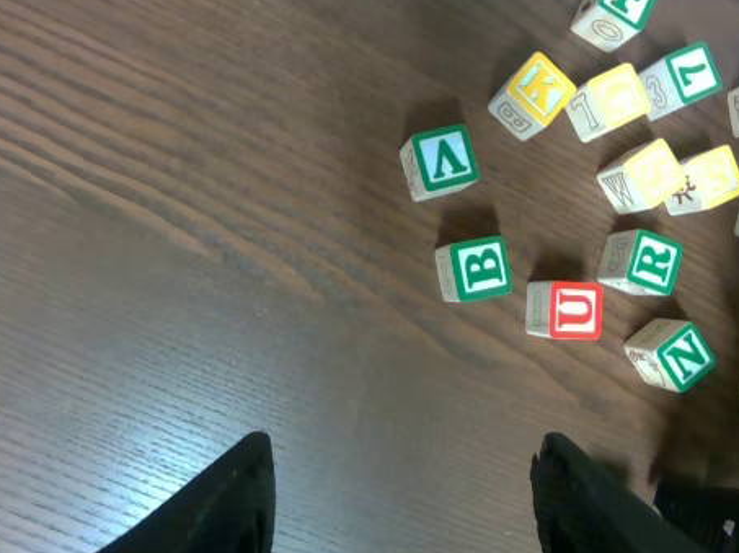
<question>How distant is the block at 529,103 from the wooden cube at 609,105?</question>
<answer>4.6 cm</answer>
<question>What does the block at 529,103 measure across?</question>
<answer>4.0 cm</answer>
